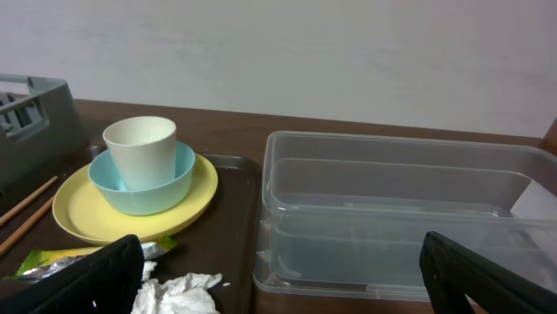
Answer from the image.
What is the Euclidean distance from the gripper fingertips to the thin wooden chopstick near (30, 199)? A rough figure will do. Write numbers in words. Thirty-eight centimetres
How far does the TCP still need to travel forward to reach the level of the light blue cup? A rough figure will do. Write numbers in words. Eighteen centimetres
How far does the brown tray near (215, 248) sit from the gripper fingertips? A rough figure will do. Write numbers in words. Twenty-two centimetres
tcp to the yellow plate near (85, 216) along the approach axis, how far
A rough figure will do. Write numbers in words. Eighteen centimetres
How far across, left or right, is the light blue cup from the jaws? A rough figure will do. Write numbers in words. Left by fourteen centimetres
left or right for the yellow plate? Left
